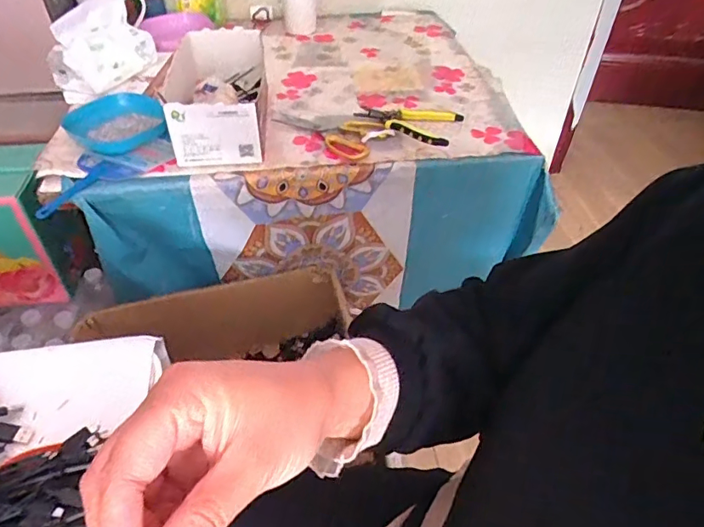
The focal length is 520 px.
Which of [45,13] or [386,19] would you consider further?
[386,19]

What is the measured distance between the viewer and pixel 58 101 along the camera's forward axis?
0.851m

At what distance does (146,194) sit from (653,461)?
65.2cm

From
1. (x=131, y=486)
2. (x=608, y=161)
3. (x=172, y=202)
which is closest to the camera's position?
(x=131, y=486)

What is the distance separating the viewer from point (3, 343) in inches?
35.68

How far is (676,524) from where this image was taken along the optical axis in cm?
26.1

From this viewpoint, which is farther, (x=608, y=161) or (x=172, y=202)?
(x=608, y=161)

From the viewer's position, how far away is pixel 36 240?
847mm

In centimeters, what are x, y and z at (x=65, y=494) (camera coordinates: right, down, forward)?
(-20.0, 16.1, 36.0)

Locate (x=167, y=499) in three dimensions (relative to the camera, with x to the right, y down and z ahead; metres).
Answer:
(-0.085, 0.108, 0.237)

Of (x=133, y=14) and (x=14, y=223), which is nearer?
(x=14, y=223)

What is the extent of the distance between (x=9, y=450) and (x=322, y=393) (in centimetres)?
35.6

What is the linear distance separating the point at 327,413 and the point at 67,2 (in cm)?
93.0

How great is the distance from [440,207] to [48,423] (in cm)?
59.1

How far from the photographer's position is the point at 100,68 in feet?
2.697

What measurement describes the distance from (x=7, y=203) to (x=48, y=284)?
180 millimetres

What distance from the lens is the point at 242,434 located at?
8.91 inches

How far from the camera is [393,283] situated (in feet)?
3.078

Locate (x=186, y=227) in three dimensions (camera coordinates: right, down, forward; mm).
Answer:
(-245, -54, 767)

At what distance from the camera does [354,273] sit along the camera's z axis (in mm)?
890

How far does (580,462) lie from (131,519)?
0.232 m

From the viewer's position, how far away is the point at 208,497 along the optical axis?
210mm

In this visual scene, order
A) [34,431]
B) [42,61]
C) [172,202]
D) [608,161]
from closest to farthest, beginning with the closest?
[34,431], [172,202], [42,61], [608,161]
